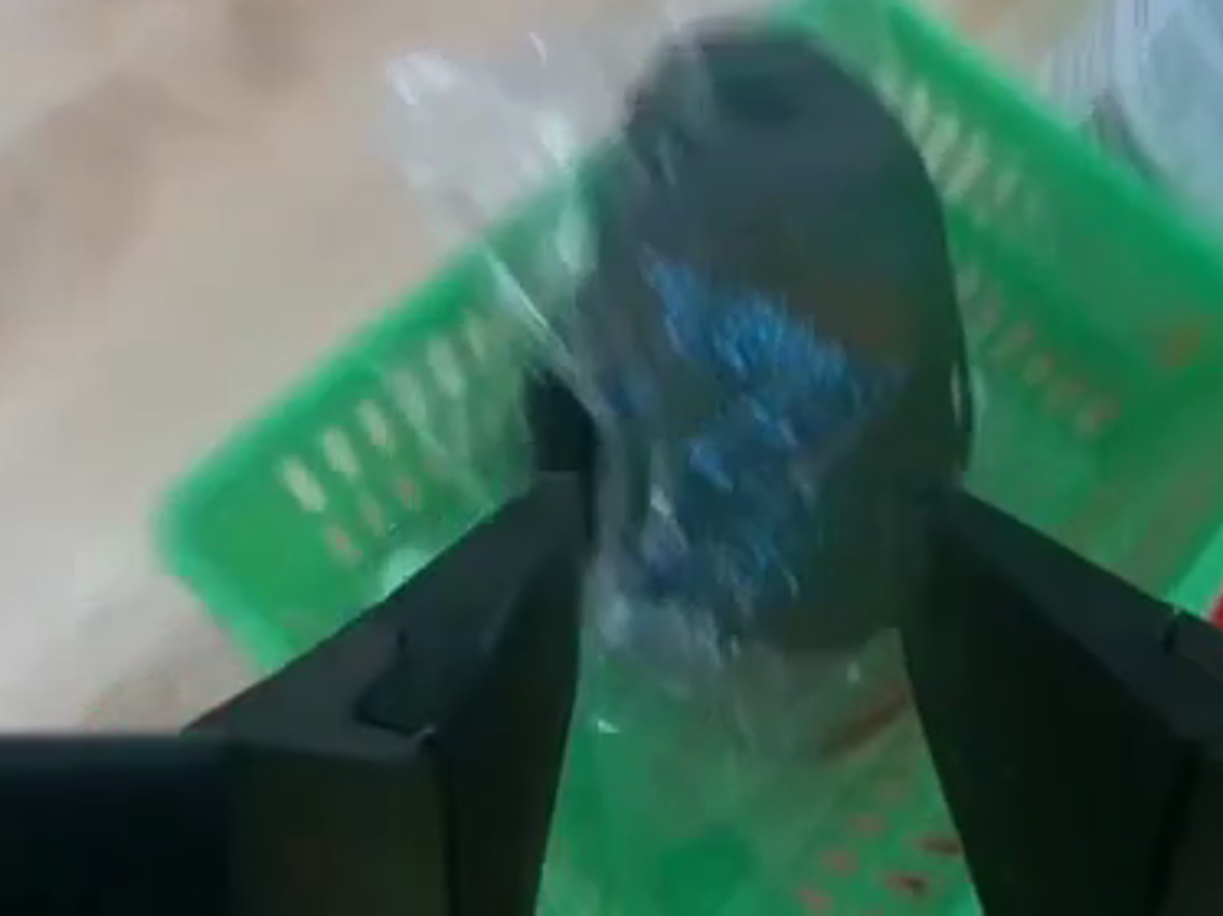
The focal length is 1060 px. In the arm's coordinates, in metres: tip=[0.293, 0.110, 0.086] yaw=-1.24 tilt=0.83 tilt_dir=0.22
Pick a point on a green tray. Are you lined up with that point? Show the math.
Green tray: at (1155, 371)
Spot straight below the gripper: (695, 611)
Gap right in the image ≈ 0.095 m
Gap up in the image ≈ 0.054 m
Image right, in the arm's axes = (cos(yaw), sin(yaw)) = (cos(-1.24), sin(-1.24)) = (0.325, -0.946)
Image up, in the arm's axes = (-sin(yaw), cos(yaw)) = (0.946, 0.325)
Move = gap right × image right + gap up × image up = 0.095 × (0.325, -0.946) + 0.054 × (0.946, 0.325) = (0.082, -0.072) m
Target = tip + move = (0.293, 0.110) + (0.082, -0.072) = (0.375, 0.038) m
Length of the move = √(0.082² + (-0.072)²) = 0.109 m
Lined up (within 0.02 m)? 0.109 ≥ 0.02, so no
